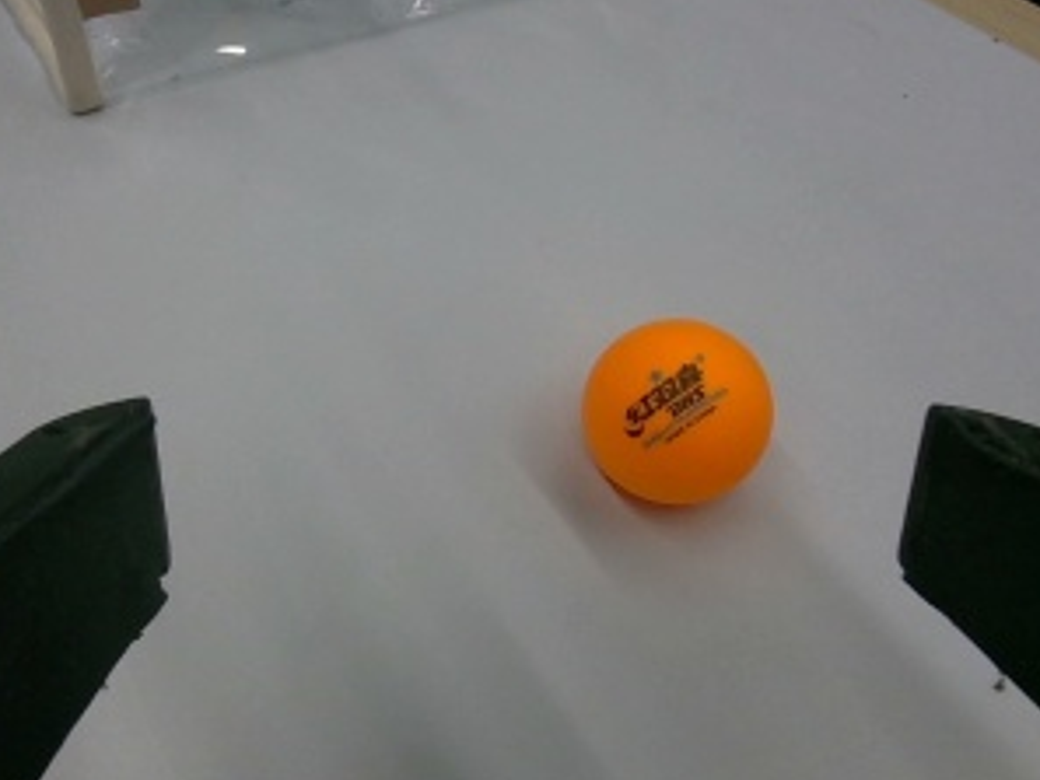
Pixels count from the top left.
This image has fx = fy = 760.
The orange ball near [677, 396] measures 38 mm across.
